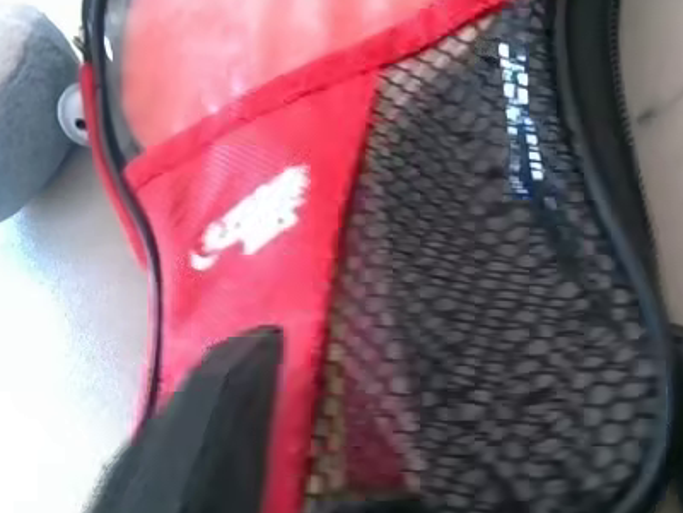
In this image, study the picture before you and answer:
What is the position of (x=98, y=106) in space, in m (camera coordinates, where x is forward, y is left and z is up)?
(0.218, 0.074, 0.045)

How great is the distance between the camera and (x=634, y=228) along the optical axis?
4.77 inches

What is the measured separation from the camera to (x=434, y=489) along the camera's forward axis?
11.8cm

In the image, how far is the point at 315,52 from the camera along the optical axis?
0.177 metres

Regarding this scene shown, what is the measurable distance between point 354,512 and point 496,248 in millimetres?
57

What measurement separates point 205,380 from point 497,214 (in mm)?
66

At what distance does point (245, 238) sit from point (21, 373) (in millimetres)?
119

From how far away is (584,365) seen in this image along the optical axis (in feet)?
0.375

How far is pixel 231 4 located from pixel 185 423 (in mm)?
141

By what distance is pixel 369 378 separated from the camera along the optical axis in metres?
0.131

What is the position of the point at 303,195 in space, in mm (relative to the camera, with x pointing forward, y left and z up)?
(156, 8, 14)

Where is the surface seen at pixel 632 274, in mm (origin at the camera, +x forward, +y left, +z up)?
(117, -53, -3)

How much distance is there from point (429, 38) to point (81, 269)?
0.464ft

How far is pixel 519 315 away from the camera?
124mm

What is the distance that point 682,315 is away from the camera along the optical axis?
11.6cm

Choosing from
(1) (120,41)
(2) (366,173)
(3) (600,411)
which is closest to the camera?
(3) (600,411)

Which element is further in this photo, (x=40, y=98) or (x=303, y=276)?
(x=40, y=98)

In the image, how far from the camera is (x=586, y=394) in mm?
112

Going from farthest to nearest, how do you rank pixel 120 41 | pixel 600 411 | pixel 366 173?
pixel 120 41
pixel 366 173
pixel 600 411

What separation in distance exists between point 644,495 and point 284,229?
9.2 centimetres

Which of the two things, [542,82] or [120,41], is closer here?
[542,82]

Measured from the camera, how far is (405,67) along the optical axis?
0.531 feet
